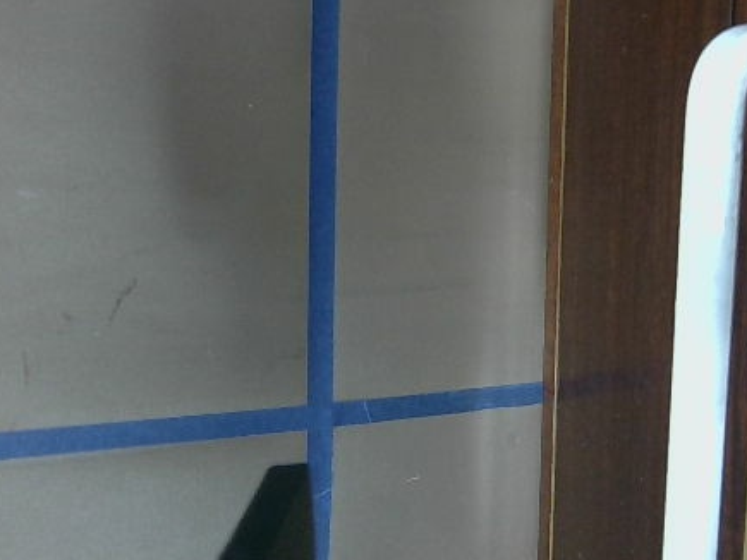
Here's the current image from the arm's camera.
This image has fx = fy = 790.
- To grab the white handle, do I steer left or right?
= right
- What's the distance from my viewpoint to the white handle? (in centimeters) Number only.
= 17.3
- Which vertical way does the arm shift, in its camera's picture, to aim straight at the white handle?
= up
